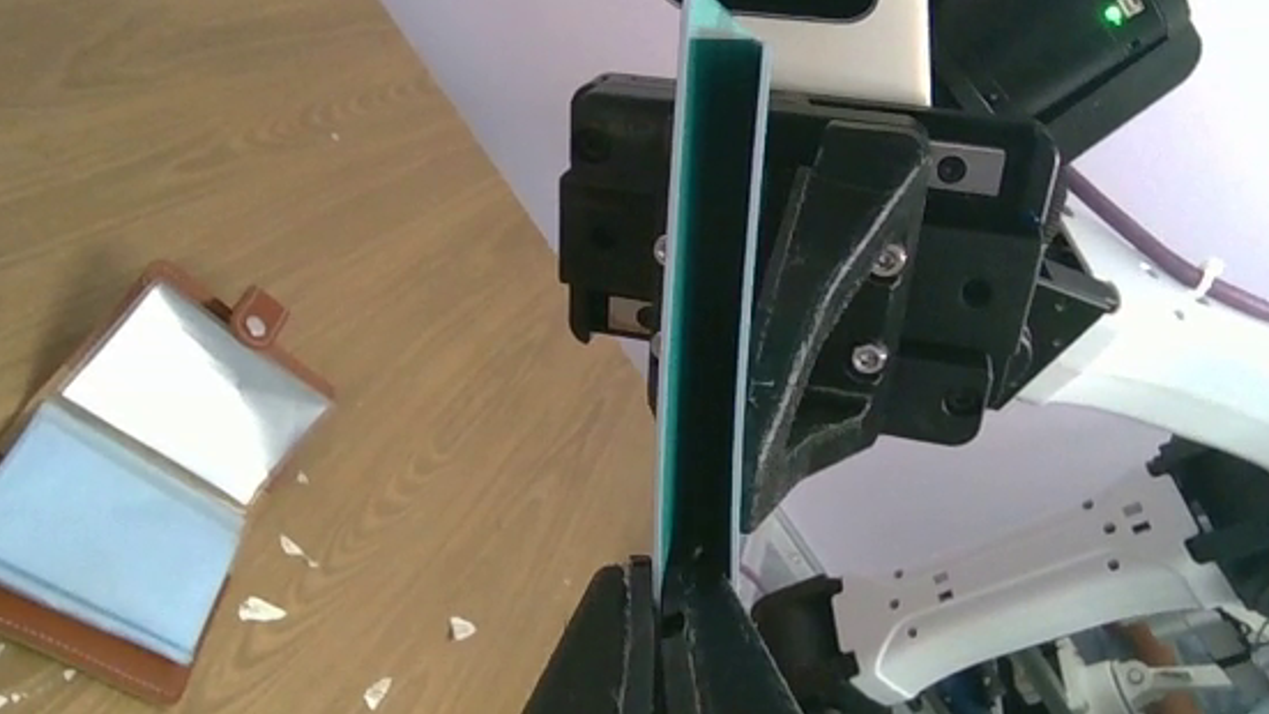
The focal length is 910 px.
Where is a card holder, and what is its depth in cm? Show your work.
Position in the image: (88, 544)
Endpoints: (36, 648), (216, 300)
Size in the image = sqrt((216 - 36)^2 + (648 - 300)^2) = 392 px
True size ≈ 15.1 cm
Depth = focal length * true size / size in the image = 910 * 15.1 / 392 = 35.1 cm
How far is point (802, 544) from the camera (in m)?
0.885
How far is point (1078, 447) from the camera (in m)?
0.788
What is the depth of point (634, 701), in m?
0.068
